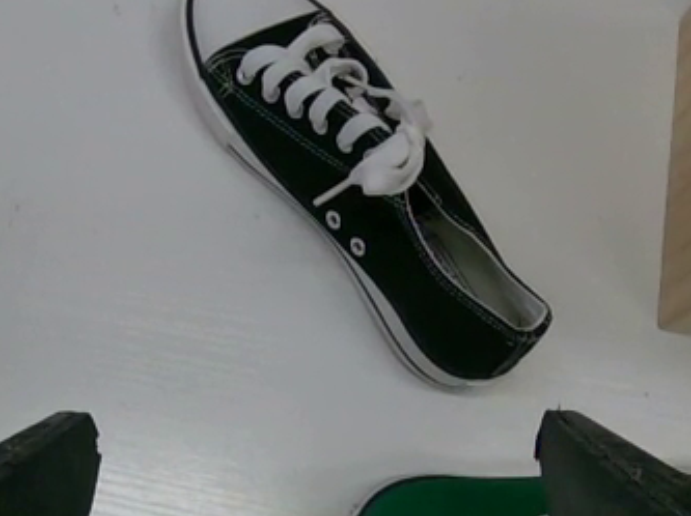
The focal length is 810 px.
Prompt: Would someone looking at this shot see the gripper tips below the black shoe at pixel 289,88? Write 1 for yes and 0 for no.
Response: 1

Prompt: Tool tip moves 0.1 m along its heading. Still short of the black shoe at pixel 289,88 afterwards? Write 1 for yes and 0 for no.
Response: 1

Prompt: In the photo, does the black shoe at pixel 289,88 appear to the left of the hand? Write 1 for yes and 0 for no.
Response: 1

